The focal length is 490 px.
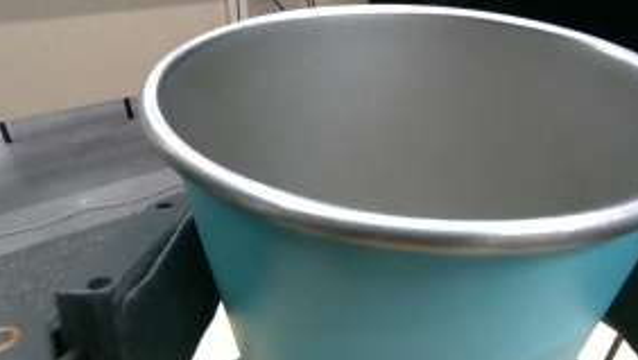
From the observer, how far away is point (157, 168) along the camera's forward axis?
1712 mm

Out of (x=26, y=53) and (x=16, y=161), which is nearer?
(x=26, y=53)

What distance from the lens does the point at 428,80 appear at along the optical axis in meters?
0.12

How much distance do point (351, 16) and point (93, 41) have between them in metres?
1.35

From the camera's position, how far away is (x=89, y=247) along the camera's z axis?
1.37 meters

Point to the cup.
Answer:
(419,324)

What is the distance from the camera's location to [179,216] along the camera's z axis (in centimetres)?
8.8

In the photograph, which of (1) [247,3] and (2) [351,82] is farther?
(1) [247,3]

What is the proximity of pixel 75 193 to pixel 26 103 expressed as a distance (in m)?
0.38

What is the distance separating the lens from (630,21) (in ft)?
2.98

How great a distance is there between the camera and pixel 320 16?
10.6 cm

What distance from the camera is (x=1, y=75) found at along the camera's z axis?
1.23 meters

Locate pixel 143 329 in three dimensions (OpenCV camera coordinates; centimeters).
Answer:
(-2.5, 2.1, 7.3)

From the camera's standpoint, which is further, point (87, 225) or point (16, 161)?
point (16, 161)

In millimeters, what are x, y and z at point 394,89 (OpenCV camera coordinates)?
(19, -22, 121)

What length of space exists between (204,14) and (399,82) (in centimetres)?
138.9

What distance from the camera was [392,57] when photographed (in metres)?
0.12

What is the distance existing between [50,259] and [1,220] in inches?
10.45
